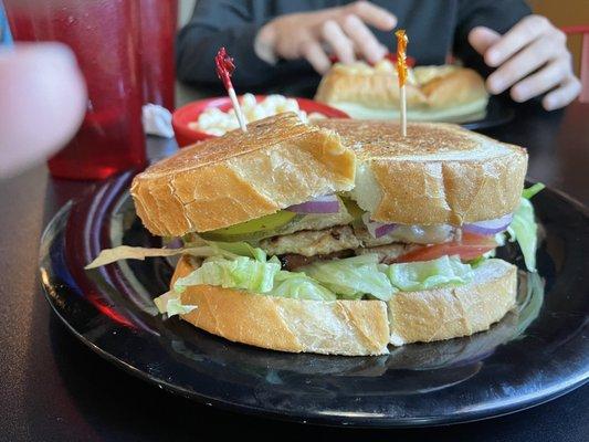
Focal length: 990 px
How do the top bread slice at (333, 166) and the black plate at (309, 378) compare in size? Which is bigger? The black plate.
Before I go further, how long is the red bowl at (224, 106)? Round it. 11 centimetres.
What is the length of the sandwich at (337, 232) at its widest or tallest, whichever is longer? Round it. 17 centimetres.
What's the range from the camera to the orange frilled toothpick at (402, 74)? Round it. 42 centimetres.
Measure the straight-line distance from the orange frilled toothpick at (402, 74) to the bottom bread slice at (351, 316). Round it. 11 centimetres.
